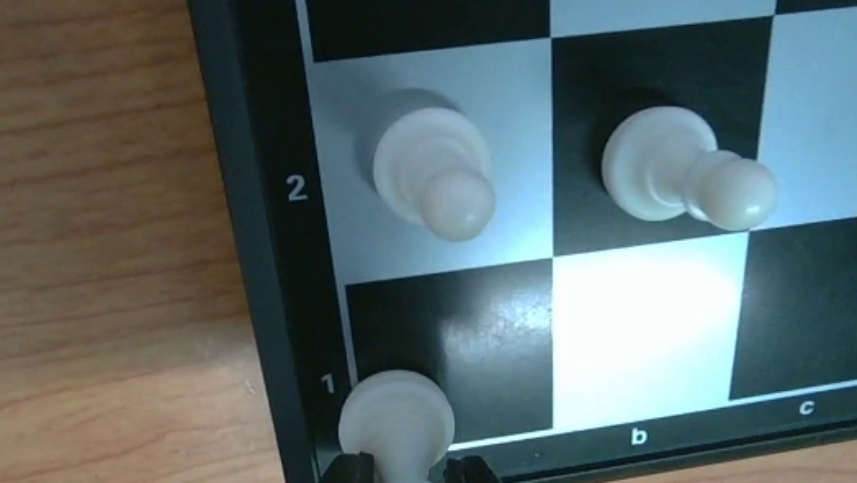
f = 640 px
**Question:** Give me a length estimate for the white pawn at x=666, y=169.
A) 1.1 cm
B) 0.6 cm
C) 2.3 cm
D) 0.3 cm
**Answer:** C) 2.3 cm

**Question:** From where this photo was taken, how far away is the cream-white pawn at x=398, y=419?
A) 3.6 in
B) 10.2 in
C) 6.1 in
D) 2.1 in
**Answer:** A) 3.6 in

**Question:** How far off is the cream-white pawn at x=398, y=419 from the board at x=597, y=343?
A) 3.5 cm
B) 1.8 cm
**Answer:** A) 3.5 cm

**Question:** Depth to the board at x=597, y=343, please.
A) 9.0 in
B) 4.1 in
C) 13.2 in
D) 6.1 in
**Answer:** B) 4.1 in

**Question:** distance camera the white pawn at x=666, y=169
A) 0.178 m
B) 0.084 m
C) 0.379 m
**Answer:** B) 0.084 m

